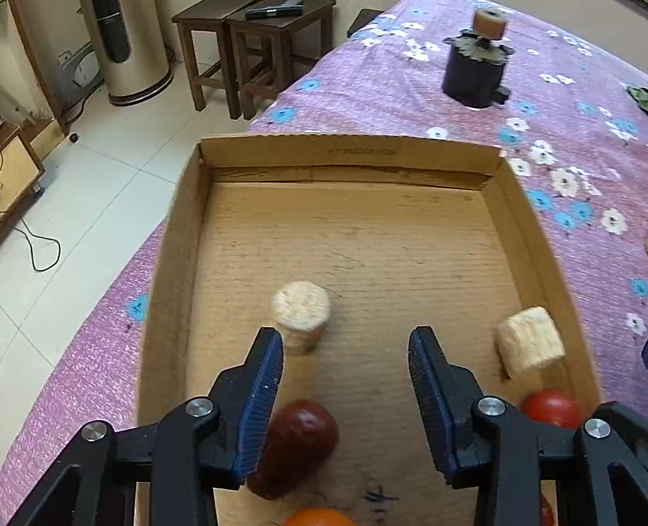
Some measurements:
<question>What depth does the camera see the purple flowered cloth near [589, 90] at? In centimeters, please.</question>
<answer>35.8 cm, roughly.</answer>
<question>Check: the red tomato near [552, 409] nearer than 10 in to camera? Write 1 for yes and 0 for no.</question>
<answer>1</answer>
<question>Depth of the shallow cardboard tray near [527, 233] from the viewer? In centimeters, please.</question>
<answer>That's 20.2 cm.</answer>
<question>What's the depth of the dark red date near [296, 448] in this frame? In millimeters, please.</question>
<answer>It's roughly 129 mm from the lens.</answer>
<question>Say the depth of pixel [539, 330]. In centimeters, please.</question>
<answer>The camera is 15.9 cm from pixel [539, 330].</answer>
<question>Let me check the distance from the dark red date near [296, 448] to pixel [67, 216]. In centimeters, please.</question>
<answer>That's roughly 149.2 cm.</answer>
